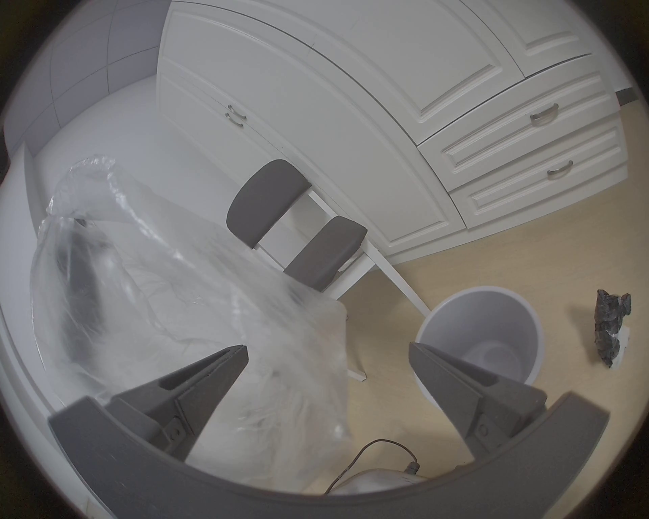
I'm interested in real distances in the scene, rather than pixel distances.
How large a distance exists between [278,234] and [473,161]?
43.52 inches

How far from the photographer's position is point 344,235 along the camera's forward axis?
0.429 meters

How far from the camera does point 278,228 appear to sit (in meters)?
1.140

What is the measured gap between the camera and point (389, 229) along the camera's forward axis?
2.418 ft

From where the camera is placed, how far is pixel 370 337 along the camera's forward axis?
27.80 inches

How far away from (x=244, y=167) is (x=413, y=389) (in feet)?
3.849

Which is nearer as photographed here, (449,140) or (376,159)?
(449,140)

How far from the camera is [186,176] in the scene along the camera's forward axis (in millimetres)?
801

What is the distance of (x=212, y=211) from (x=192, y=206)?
0.121m

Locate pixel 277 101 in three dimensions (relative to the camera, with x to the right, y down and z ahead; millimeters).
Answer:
(-167, -567, 481)

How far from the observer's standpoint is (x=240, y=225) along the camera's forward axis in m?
0.694

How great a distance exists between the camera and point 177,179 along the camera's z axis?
77.7 cm

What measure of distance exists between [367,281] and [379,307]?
241 mm

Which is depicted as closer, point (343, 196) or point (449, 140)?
point (449, 140)

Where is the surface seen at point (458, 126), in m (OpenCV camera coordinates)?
(0.363, -0.362, 0.327)

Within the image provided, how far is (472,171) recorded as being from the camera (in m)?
0.394

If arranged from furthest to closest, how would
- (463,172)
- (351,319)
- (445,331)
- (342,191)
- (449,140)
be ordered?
1. (351,319)
2. (342,191)
3. (463,172)
4. (449,140)
5. (445,331)

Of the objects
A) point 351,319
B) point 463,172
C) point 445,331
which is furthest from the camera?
point 351,319

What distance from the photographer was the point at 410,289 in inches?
17.55

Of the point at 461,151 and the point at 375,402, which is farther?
the point at 375,402

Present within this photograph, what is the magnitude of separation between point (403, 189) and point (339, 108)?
34.5cm

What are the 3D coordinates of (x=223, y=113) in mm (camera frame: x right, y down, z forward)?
(-455, -663, 574)

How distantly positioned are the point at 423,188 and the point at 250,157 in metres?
0.764
